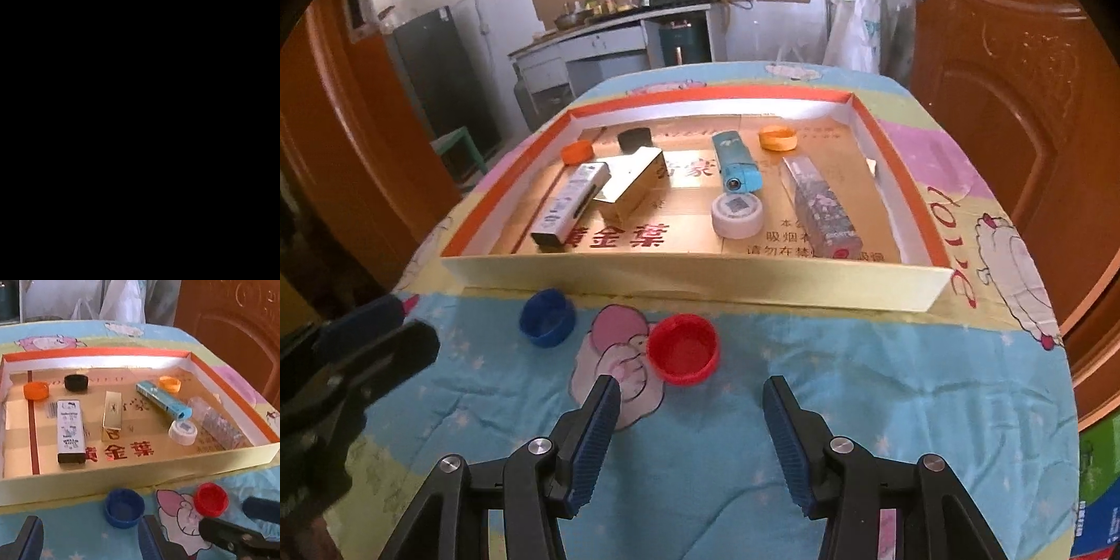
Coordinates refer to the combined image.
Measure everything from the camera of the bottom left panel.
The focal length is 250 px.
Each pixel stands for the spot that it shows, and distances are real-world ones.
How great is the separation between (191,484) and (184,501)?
0.02 metres

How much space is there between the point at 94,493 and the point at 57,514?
34 mm

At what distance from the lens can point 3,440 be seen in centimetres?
21.8

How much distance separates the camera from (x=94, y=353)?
0.36 metres

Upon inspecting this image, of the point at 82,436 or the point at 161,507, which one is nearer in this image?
the point at 161,507

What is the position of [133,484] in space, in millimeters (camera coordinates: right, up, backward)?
(-5, -52, -201)

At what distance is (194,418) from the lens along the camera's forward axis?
0.31m

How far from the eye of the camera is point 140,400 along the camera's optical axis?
0.31 m

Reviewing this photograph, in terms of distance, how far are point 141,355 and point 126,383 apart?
70 millimetres

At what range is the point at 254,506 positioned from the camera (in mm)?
201

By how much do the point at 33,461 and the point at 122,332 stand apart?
42.6 centimetres

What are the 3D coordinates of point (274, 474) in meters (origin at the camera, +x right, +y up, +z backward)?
(0.161, -0.056, -0.264)

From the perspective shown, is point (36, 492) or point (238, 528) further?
point (36, 492)

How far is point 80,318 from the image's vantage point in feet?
4.15

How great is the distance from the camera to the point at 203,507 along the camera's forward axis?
196mm

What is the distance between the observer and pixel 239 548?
13.1 centimetres

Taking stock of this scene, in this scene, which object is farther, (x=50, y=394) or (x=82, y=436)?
(x=50, y=394)
